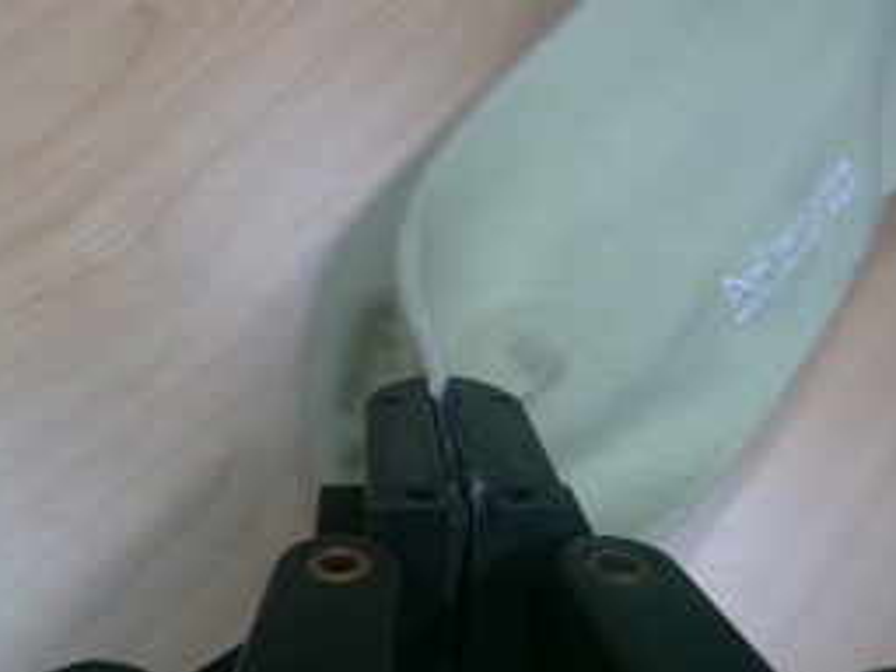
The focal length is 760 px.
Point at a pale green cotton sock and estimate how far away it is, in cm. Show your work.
Pixel: (617, 243)
Edges: (515, 68), (815, 341)
Span in the image = sqrt((815 - 515)^2 + (341 - 68)^2) = 406 px
Actual span: about 9.0 cm
Depth = focal length * actual span / span in the image = 760 * 9.0 / 406 = 16.8 cm
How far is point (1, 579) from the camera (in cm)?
14.0
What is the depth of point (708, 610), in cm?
6.7
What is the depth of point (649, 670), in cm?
5.9
